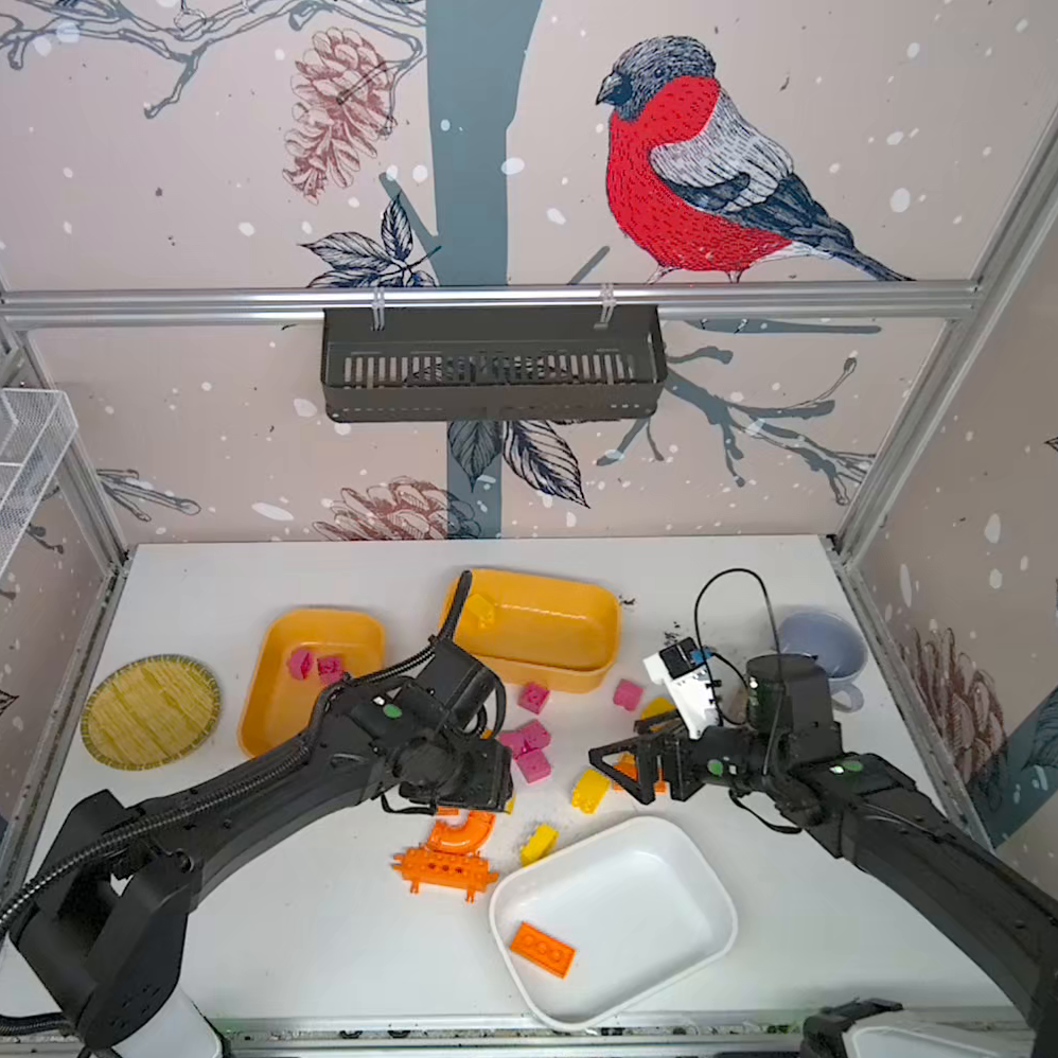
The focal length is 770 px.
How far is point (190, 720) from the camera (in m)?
1.030
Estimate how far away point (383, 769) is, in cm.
59.1
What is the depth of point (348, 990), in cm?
83.2
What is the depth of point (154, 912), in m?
0.424
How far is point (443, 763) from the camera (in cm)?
70.0
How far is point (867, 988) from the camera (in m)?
0.789
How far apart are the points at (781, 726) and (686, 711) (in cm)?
10.3
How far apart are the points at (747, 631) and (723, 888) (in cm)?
43.7
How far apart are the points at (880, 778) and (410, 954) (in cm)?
50.9
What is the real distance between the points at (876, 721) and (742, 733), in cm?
43.6
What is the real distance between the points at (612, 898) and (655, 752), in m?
0.249
